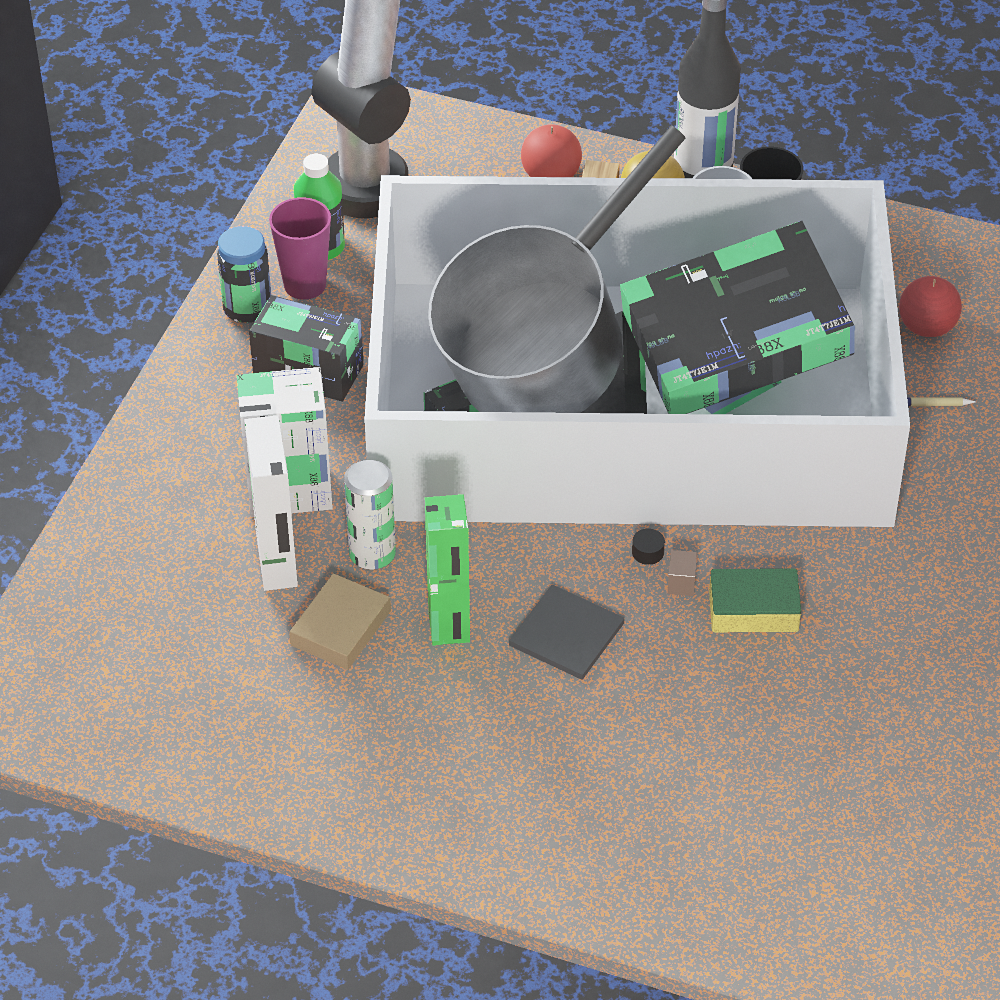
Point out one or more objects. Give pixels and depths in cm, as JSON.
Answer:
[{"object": "box", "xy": [447, 569], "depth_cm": 298.4}, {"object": "bottle", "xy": [708, 95], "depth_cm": 343.0}]

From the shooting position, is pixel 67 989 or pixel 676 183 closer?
pixel 676 183

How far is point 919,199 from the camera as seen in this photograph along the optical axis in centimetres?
487.5

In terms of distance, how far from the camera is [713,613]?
120.87 inches

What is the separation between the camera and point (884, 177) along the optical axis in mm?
4913

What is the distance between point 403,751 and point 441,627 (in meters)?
0.153

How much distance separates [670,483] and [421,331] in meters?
0.428

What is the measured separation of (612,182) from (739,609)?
0.580 metres

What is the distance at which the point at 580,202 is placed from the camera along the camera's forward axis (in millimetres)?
3347

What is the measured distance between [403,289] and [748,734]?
0.784 meters

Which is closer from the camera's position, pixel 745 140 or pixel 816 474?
pixel 816 474

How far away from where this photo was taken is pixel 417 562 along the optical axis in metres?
3.159

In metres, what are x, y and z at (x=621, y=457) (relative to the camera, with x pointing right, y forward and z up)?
(0.136, 3.112, 0.047)

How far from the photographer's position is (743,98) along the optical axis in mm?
5055

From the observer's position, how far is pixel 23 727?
300.5cm

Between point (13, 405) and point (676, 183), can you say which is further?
point (13, 405)

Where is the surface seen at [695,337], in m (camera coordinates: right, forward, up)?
(0.221, 3.151, 0.184)

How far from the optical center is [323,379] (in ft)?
10.851
